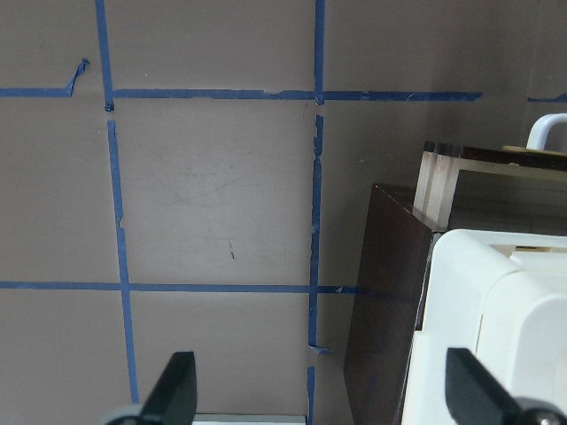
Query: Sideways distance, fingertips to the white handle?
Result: 25.4cm to the right
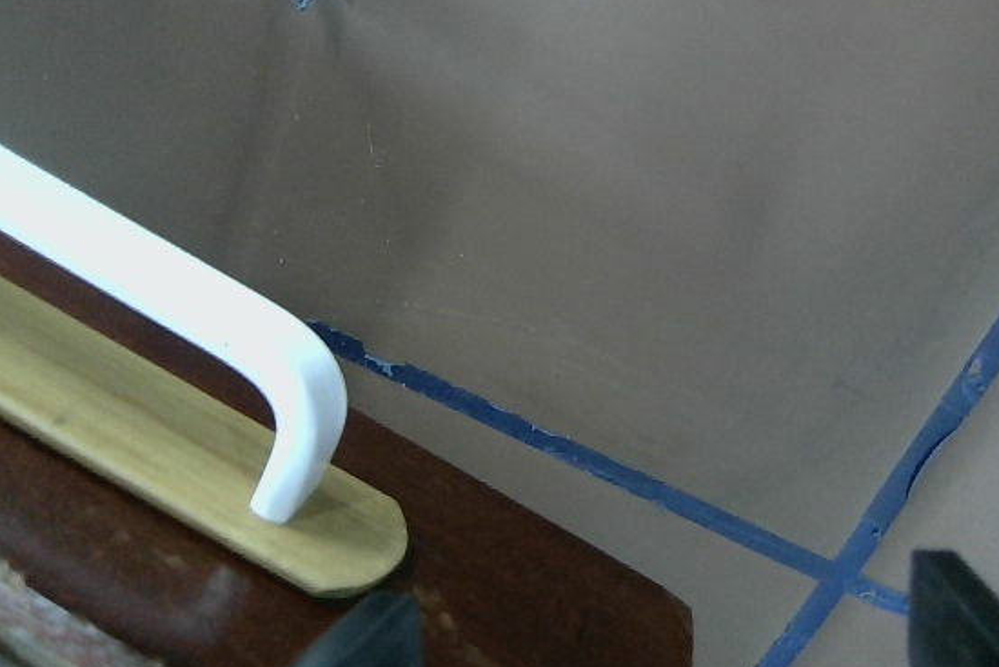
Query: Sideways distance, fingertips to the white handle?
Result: 9.7cm to the left
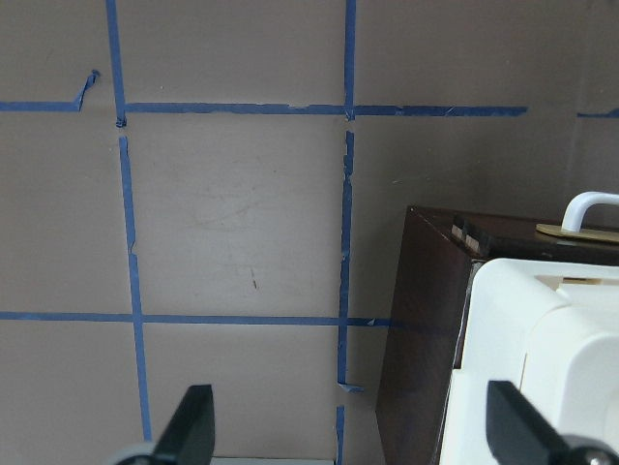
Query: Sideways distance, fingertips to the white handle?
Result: 19.4cm to the right
